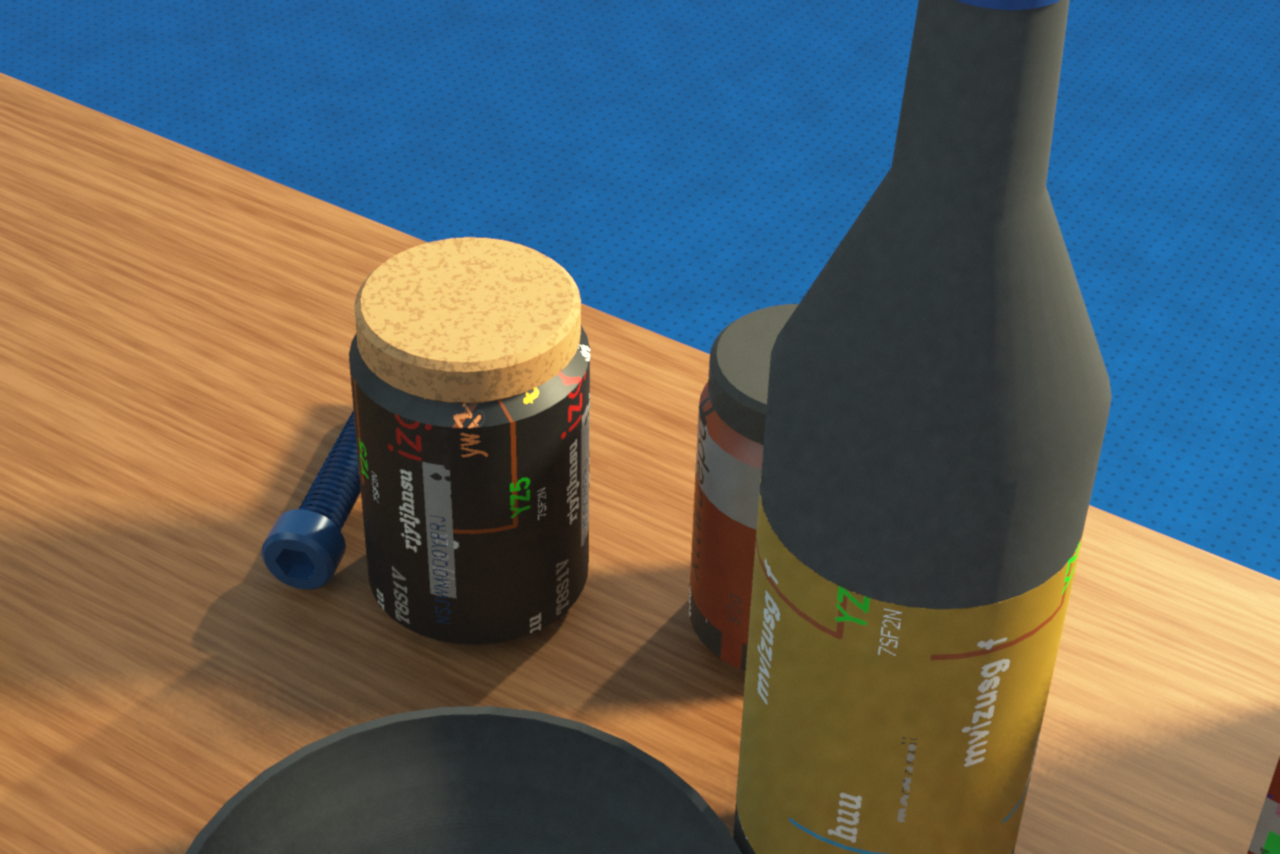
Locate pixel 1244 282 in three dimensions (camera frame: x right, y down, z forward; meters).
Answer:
(0.723, -0.173, 2.408)

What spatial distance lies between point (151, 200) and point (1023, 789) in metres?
0.479

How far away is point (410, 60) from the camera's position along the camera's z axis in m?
2.780

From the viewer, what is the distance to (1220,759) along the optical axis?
0.610 meters

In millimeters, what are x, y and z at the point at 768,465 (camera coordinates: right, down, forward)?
(29, 9, 458)

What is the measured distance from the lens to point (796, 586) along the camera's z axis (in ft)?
1.510

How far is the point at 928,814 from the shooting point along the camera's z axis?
488mm

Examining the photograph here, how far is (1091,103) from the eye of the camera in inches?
107.39

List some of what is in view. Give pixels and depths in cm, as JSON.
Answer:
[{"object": "jar", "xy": [472, 439], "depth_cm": 58.0}]

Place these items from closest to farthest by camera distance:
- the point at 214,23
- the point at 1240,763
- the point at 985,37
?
the point at 985,37
the point at 1240,763
the point at 214,23

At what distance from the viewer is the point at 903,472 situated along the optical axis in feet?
1.385

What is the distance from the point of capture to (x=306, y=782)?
1.821 ft

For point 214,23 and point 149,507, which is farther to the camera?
point 214,23

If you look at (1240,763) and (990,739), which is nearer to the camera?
(990,739)

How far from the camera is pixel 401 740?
0.565 meters

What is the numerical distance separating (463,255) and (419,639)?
0.411 feet

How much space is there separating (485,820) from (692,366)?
0.238 metres

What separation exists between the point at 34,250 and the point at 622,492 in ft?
0.902
